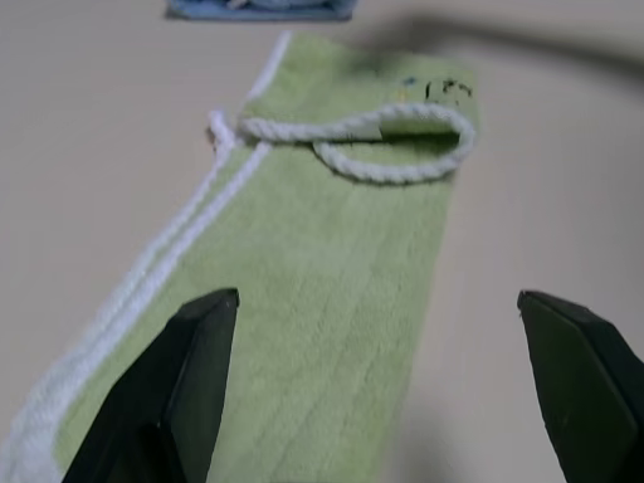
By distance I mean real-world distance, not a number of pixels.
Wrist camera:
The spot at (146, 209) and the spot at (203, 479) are 16 centimetres apart.
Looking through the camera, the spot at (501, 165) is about 27 centimetres away.
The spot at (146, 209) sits 23 centimetres from the camera.
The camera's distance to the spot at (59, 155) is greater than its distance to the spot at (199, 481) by 17 centimetres.
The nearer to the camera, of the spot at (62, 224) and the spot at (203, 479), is the spot at (203, 479).
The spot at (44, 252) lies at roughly 21 centimetres from the camera.
